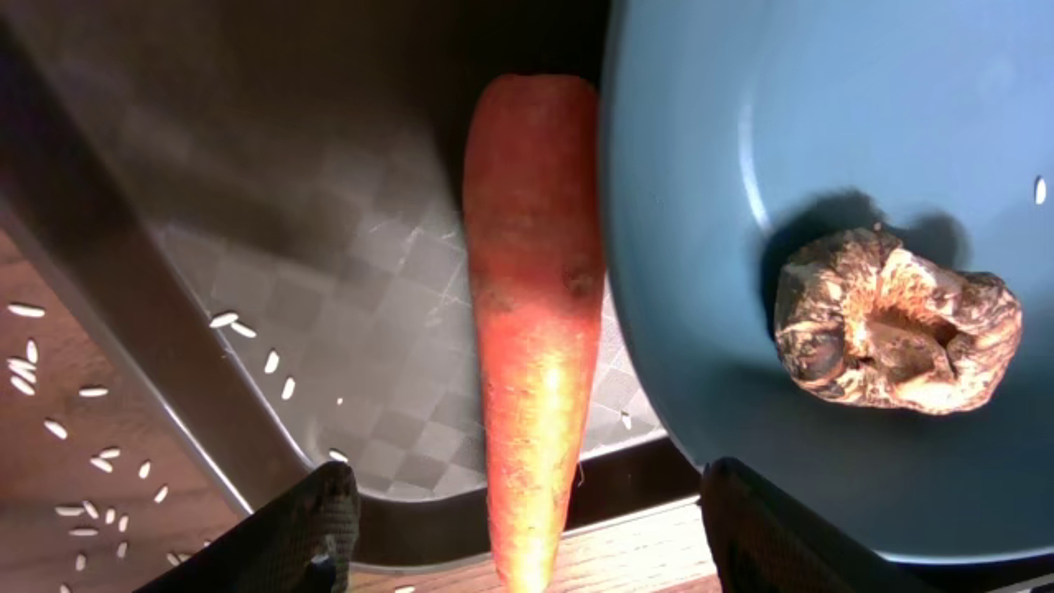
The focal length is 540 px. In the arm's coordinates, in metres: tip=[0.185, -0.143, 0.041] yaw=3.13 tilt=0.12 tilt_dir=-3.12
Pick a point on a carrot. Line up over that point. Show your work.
Carrot: pixel (532, 219)
Spot straight below the gripper: (514, 409)
Gap right in the picture ≈ 0.003 m
Gap up in the picture ≈ 0.043 m
Picture right, in the arm's axes = (cos(yaw), sin(yaw)) = (cos(3.13), sin(3.13)) = (-1.000, 0.012)
Picture up, in the arm's axes = (-sin(yaw), cos(yaw)) = (-0.012, -1.000)
Move = gap right × picture right + gap up × picture up = 0.003 × (-1.000, 0.012) + 0.043 × (-0.012, -1.000) = (-0.004, -0.043) m
New position = tip + move = (0.185, -0.143) + (-0.004, -0.043) = (0.181, -0.186) m
Distance to move = √((-0.004)² + (-0.043)²) = 0.043 m
Lined up before the move (within 0.02 m)? 0.043 ≥ 0.02, so no
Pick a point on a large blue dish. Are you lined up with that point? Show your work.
Large blue dish: pixel (796, 109)
Spot straight below the gripper: (514, 409)
Gap right in the picture ≈ 0.063 m
Gap up in the picture ≈ 0.060 m
Picture right, in the arm's axes = (cos(yaw), sin(yaw)) = (cos(3.13), sin(3.13)) = (-1.000, 0.012)
Picture up, in the arm's axes = (-sin(yaw), cos(yaw)) = (-0.012, -1.000)
Move = gap right × picture right + gap up × picture up = 0.063 × (-1.000, 0.012) + 0.060 × (-0.012, -1.000) = (-0.064, -0.059) m
New position = tip + move = (0.185, -0.143) + (-0.064, -0.059) = (0.121, -0.202) m
Distance to move = √((-0.064)² + (-0.059)²) = 0.087 m
Lined up (within 0.02 m)? 0.087 ≥ 0.02, so no
